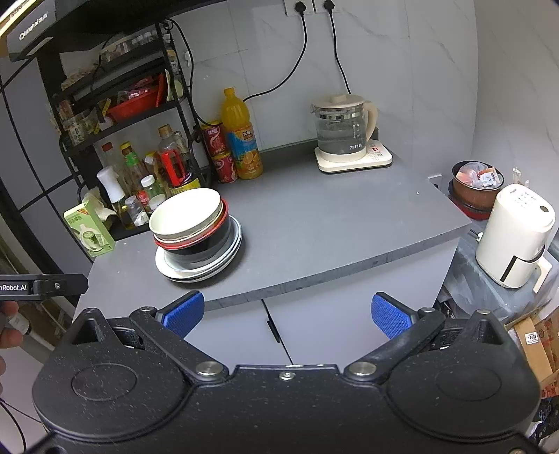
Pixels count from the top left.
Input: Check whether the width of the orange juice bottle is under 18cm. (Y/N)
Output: Y
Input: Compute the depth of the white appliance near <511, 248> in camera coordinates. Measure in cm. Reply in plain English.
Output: Approximately 51.6cm.
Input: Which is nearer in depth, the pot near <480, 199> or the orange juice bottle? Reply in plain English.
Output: The orange juice bottle, it seems.
